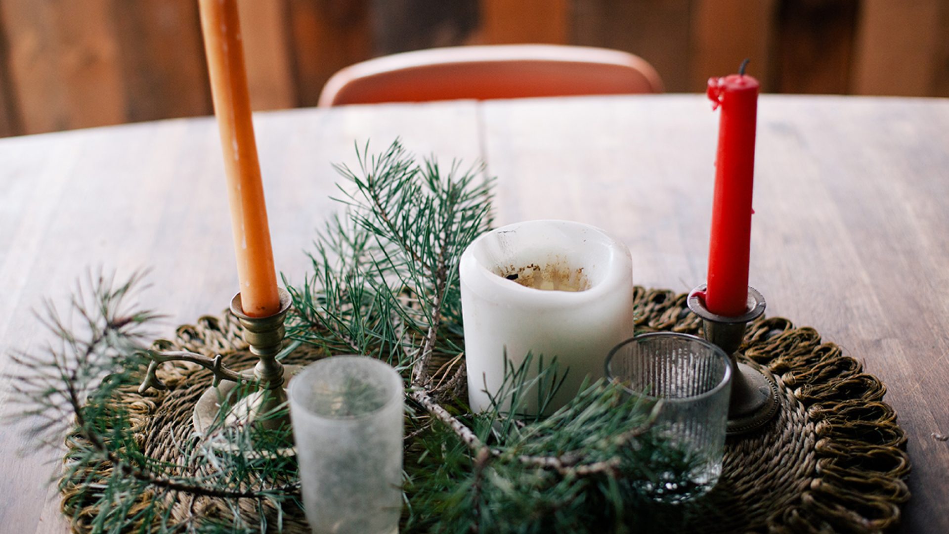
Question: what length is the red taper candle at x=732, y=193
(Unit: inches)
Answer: Looks like 4.6 in.

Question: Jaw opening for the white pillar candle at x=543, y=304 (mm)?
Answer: 85 mm

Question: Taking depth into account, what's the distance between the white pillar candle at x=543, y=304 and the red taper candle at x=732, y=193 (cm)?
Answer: Around 10.0 cm, point to point.

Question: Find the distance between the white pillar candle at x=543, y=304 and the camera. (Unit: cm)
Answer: Estimated at 62.0 cm.

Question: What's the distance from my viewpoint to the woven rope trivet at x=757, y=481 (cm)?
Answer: I'd say 63.9 cm.

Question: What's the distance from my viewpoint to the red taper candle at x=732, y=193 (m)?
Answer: About 0.627 m.

